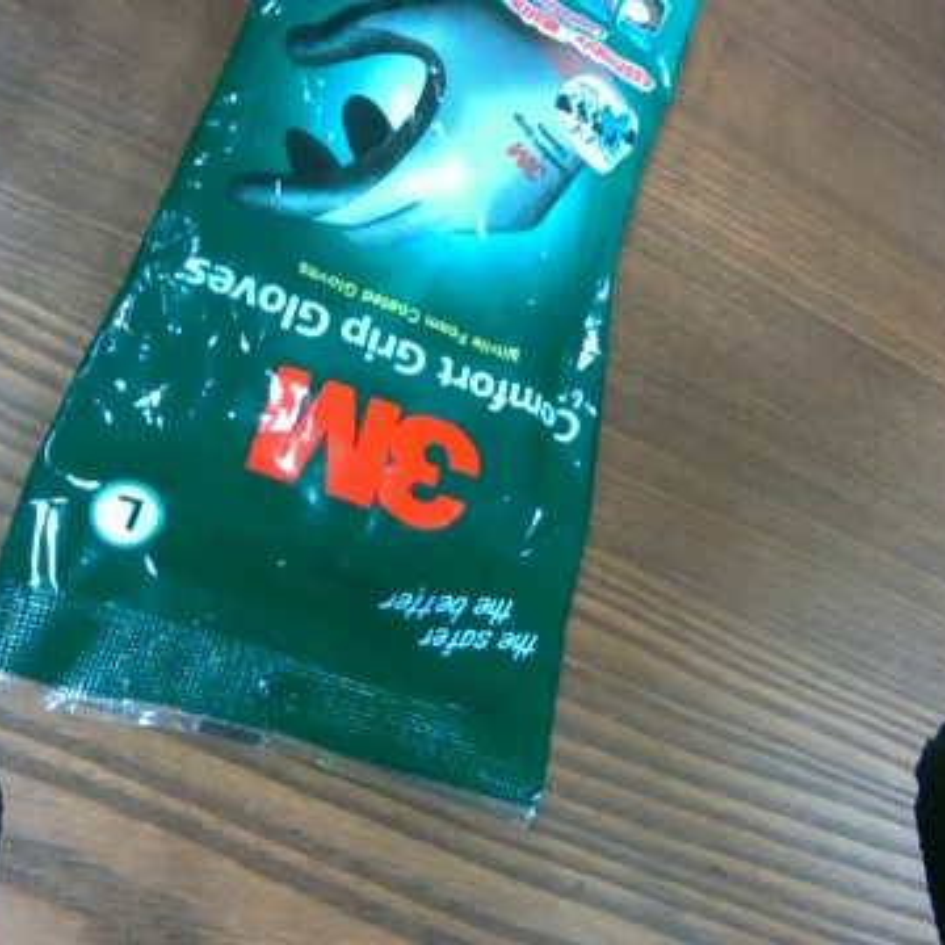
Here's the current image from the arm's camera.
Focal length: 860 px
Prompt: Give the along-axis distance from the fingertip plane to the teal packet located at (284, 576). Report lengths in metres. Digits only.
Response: 0.105

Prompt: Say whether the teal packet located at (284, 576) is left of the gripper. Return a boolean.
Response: True

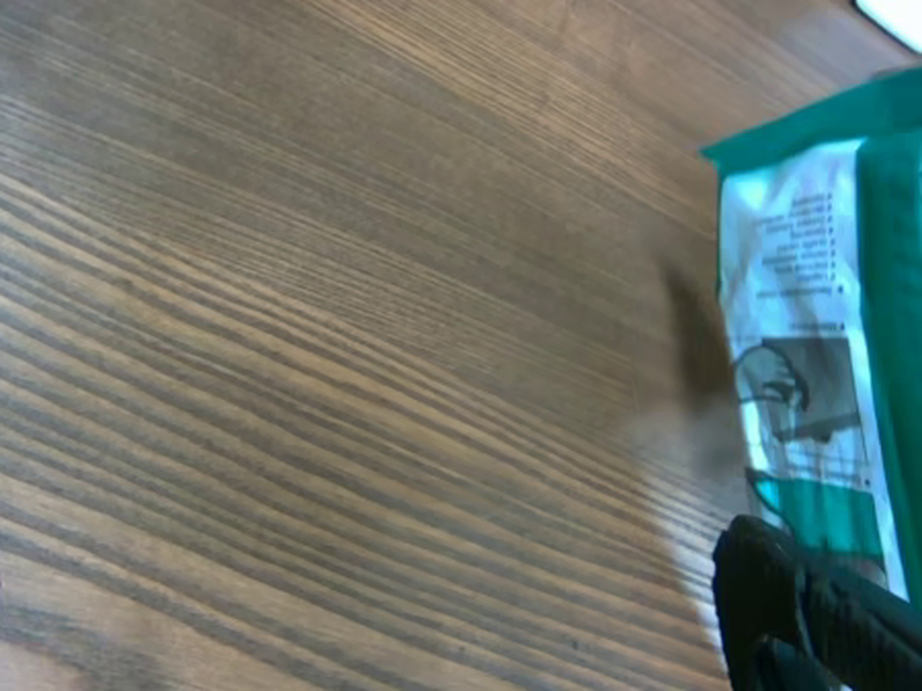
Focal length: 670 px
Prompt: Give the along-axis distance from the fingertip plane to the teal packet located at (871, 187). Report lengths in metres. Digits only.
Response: 0.124

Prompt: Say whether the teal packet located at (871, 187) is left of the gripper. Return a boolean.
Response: False

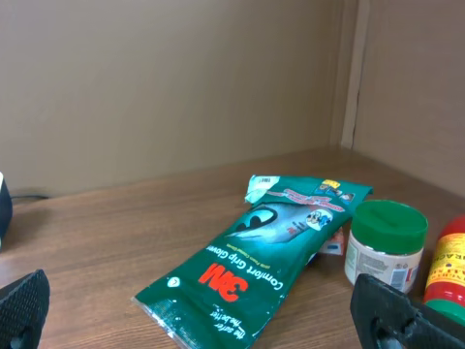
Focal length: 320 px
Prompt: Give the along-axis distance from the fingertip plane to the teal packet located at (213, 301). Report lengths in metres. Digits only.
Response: 0.166

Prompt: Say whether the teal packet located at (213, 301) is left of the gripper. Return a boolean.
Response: False

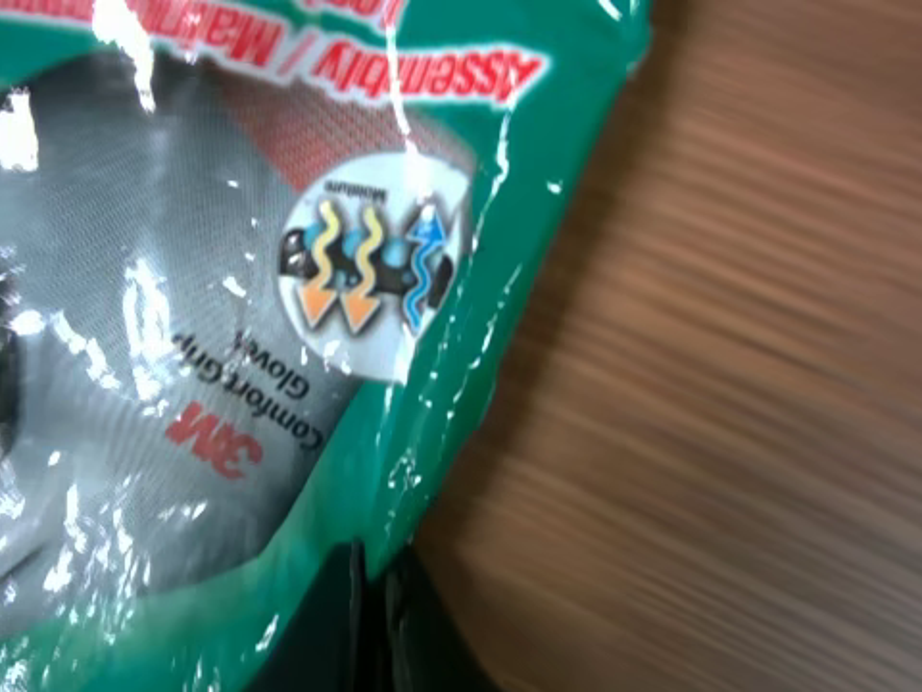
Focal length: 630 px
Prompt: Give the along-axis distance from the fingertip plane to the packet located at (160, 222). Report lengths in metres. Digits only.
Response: 0.026

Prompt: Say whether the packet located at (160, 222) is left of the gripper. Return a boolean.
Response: True

